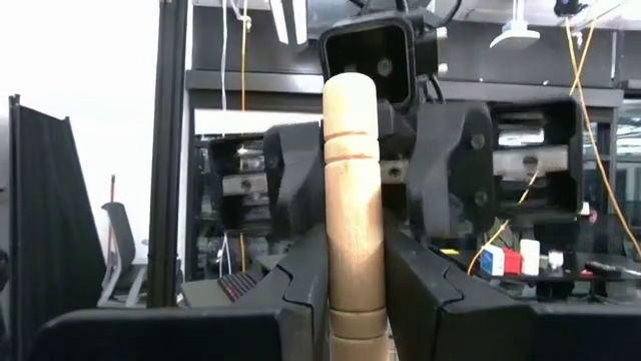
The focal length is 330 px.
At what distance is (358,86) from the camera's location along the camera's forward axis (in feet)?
0.32

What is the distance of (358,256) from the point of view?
9.1cm

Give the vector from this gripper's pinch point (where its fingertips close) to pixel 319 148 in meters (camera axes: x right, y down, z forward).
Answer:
(-0.014, -0.033, 0.041)

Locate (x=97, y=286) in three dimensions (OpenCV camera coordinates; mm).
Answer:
(-1978, 909, 2768)

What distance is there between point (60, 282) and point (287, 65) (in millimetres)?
2777

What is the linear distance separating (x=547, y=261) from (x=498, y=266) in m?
0.41

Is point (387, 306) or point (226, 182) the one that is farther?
point (226, 182)

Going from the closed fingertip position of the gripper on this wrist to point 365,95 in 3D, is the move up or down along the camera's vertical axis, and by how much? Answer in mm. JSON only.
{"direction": "up", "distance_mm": 44}

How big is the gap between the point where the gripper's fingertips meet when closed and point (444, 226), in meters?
0.03

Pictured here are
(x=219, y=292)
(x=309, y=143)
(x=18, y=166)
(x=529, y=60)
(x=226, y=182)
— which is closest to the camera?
(x=309, y=143)

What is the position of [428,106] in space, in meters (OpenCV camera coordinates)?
(0.047, -0.034, 0.149)

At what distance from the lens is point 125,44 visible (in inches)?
118.67

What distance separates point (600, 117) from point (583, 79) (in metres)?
0.45

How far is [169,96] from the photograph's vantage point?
507mm

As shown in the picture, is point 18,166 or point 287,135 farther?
point 18,166

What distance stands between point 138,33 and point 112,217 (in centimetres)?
176.6

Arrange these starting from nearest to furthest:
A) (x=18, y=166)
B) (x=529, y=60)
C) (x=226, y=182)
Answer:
(x=226, y=182), (x=18, y=166), (x=529, y=60)

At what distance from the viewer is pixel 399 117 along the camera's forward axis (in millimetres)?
172

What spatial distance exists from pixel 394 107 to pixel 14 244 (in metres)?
2.75

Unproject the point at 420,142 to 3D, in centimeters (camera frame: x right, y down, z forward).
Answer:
(3.9, -1.6, 13.5)

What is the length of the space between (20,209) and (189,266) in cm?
167.8

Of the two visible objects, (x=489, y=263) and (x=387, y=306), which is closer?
(x=387, y=306)

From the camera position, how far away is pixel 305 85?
353.2 cm

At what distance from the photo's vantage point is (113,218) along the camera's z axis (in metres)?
2.76

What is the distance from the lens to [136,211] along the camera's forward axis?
3.07 m

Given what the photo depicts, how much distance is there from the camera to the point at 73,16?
2711mm

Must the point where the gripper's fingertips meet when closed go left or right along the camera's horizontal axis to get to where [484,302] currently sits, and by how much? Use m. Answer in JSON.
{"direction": "right", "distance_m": 0.018}
